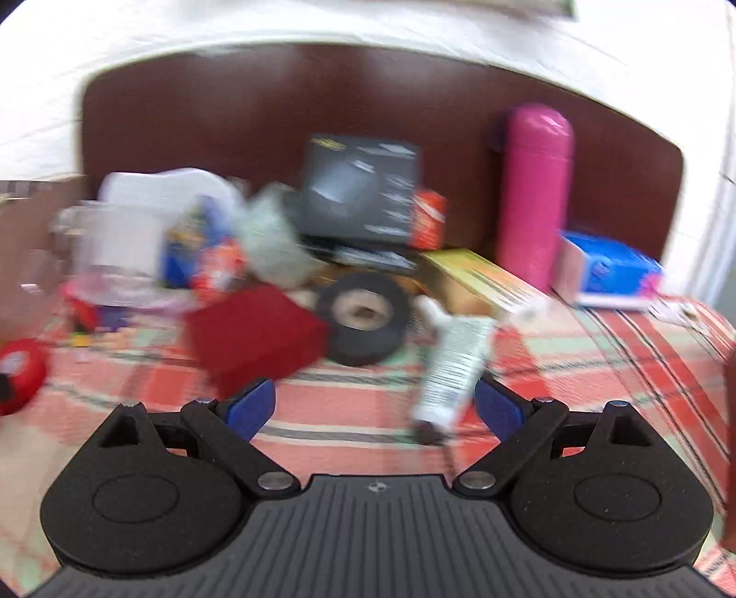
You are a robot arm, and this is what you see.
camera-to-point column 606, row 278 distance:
12.0 inches
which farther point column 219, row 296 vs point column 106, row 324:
point column 219, row 296
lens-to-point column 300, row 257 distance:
10.8 inches
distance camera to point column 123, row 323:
8.9 inches
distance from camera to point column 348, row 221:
11.3 inches
